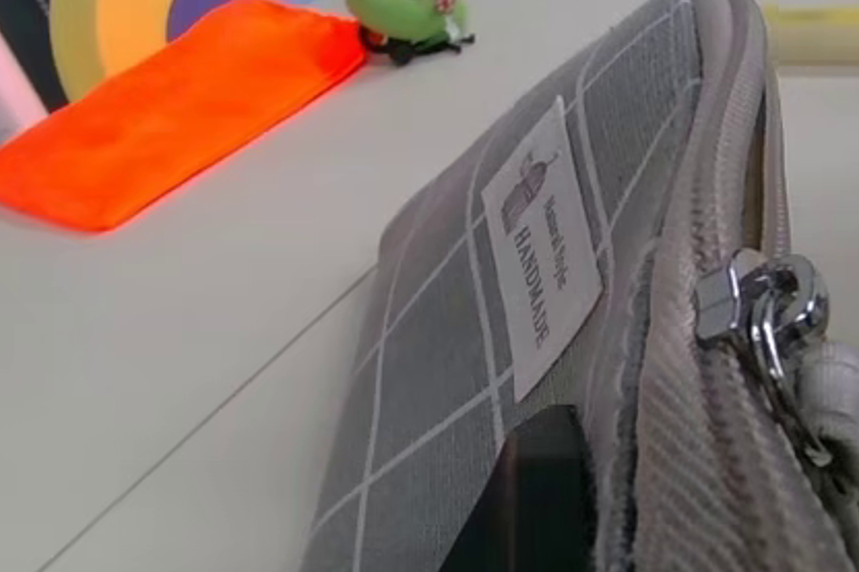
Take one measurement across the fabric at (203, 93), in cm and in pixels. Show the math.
Physical span: about 20.0 cm
Edges: (18, 210), (330, 15)
Span in pixels = sqrt((330 - 18)^2 + (210 - 15)^2) = 368 px
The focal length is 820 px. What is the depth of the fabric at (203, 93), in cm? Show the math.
Distance = focal length * physical span / span in pixels = 820 * 20.0 / 368 = 44.6 cm
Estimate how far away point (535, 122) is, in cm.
15.7
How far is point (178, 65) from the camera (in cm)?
45.1
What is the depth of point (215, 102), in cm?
42.2
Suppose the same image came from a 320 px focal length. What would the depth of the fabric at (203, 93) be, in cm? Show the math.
Distance = focal length * physical span / span in pixels = 320 * 20.0 / 368 = 17.4 cm
